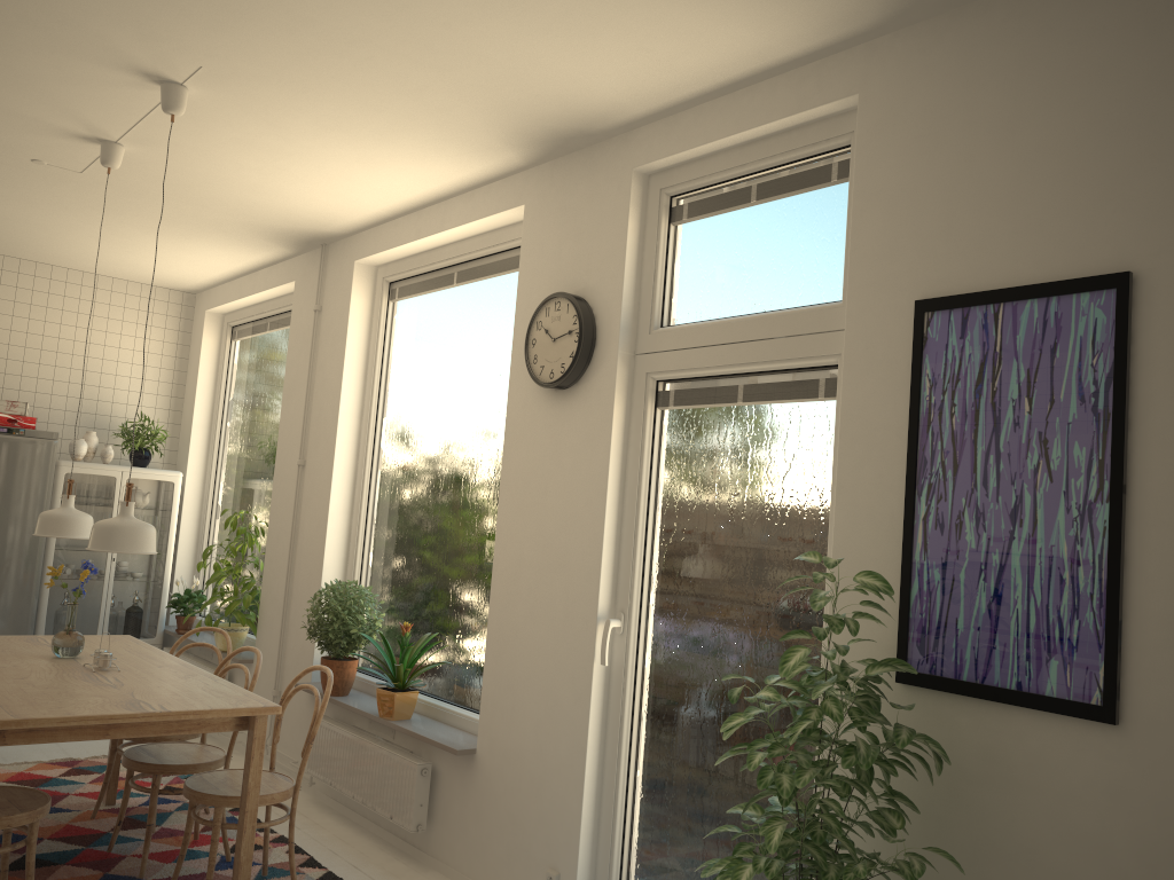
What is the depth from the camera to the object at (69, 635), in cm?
405.0
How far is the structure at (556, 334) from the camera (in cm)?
387.4
